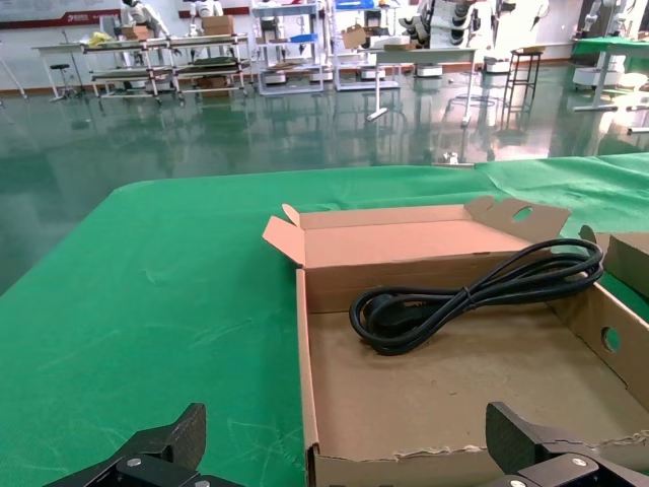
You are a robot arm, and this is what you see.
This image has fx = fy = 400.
Say the depth of the point at x=466, y=102.
A: 156 in B: 74 in
Answer: A
Is the point at x=178, y=327 less than 26 in away from where the picture was taken?
A: Yes B: No
Answer: A
Taking the point at x=550, y=315 as the reference, how far behind it is the point at x=496, y=77 in depth?
A: 171 in B: 36 in C: 79 in
Answer: A
Nearer to camera: the point at x=181, y=326, or the point at x=55, y=425?
A: the point at x=181, y=326 B: the point at x=55, y=425
Answer: B
